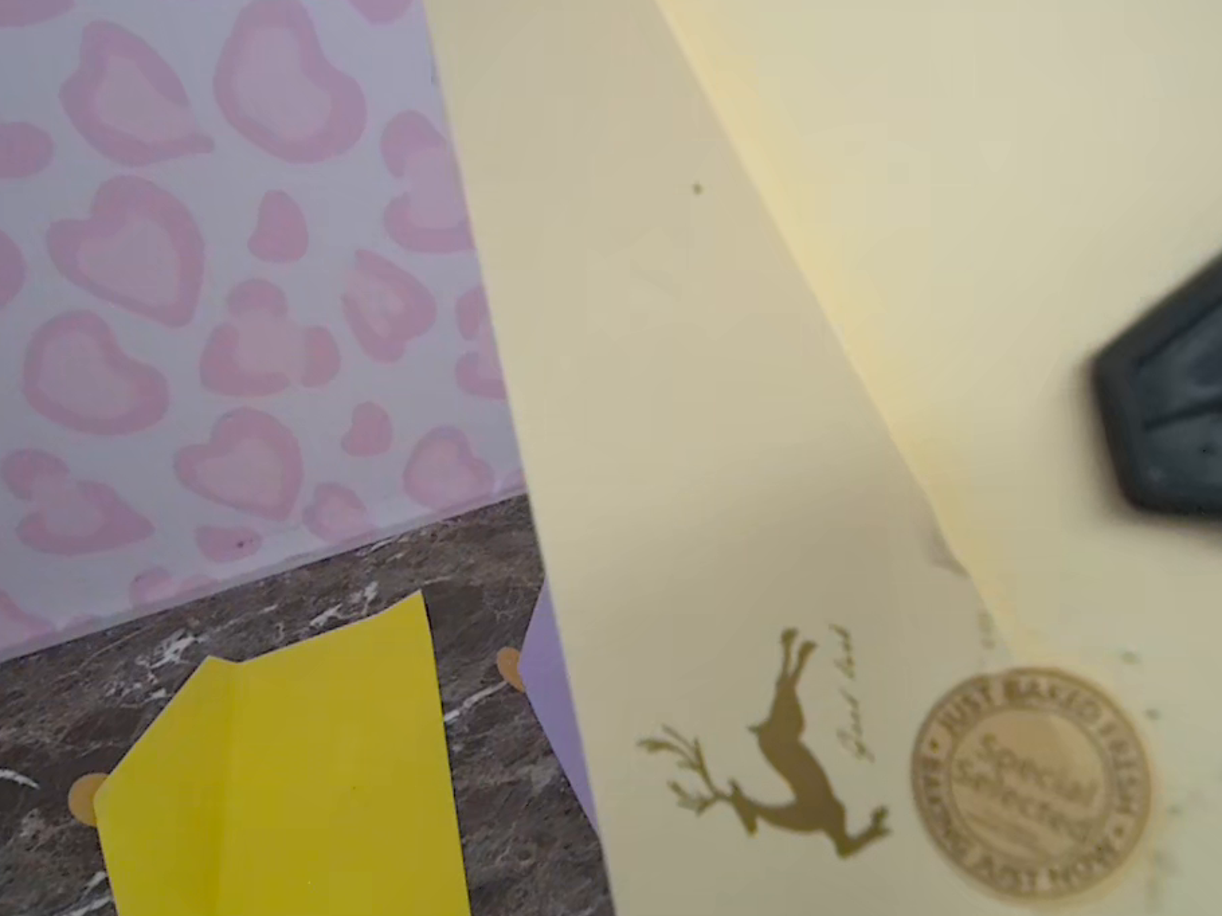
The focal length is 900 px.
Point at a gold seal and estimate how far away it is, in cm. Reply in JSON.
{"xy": [1031, 770], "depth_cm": 9.0}
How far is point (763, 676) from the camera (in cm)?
9.6
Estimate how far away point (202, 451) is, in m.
0.547
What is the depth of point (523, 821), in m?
0.418
